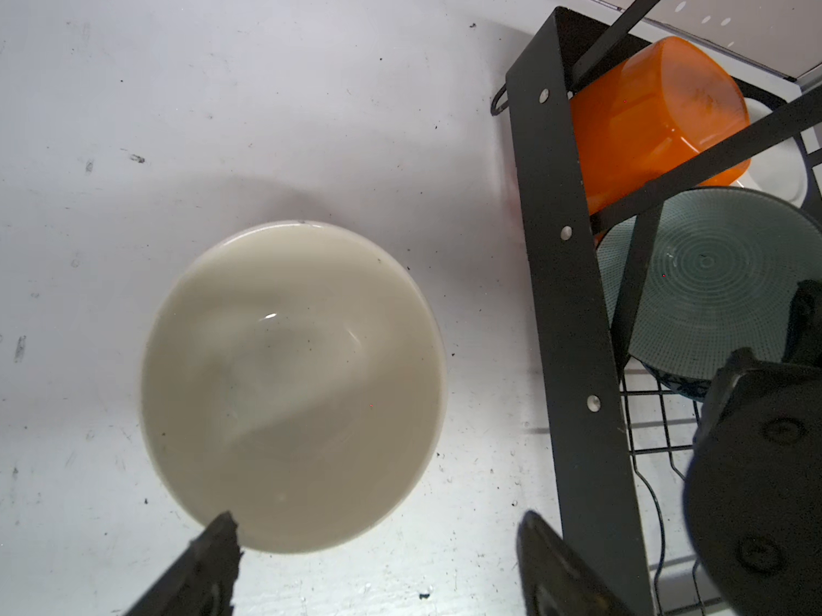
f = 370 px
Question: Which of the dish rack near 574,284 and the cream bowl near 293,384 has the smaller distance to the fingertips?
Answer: cream bowl

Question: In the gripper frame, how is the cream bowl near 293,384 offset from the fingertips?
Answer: 1.6 inches left, 1.2 inches down and 4.0 inches forward

